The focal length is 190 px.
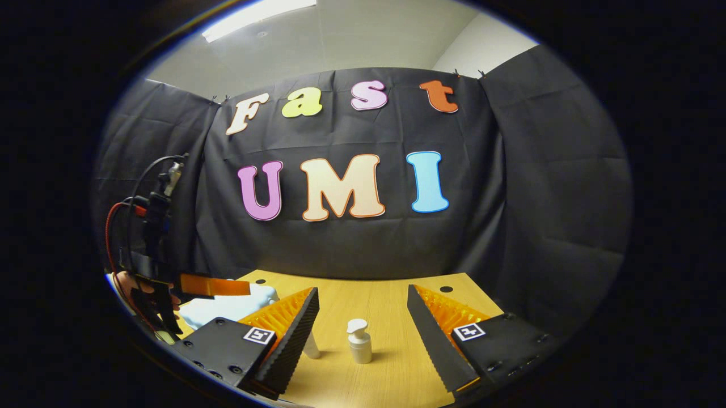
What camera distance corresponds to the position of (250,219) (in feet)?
2.60

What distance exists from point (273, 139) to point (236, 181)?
1.068ft

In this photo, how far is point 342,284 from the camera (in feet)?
2.50

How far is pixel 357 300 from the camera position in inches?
24.44

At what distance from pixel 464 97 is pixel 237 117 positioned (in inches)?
56.02

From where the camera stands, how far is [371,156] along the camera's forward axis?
0.80 m

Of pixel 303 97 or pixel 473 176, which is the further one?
pixel 303 97

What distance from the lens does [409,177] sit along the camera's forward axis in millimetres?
779

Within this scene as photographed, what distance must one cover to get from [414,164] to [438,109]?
0.41 meters

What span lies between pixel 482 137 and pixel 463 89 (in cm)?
41.1

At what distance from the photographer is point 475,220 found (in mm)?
750

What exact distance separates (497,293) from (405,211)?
806mm

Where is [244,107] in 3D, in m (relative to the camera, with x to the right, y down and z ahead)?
(-0.791, -0.762, 0.813)

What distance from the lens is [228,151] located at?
796 mm

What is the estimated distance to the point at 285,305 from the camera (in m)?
0.11

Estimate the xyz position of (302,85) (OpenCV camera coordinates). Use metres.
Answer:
(-0.392, -0.901, 0.845)

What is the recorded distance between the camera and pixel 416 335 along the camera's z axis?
1.269 feet

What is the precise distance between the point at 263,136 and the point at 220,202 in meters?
0.49

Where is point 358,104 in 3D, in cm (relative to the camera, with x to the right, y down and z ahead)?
(-2.8, -64.1, 82.1)
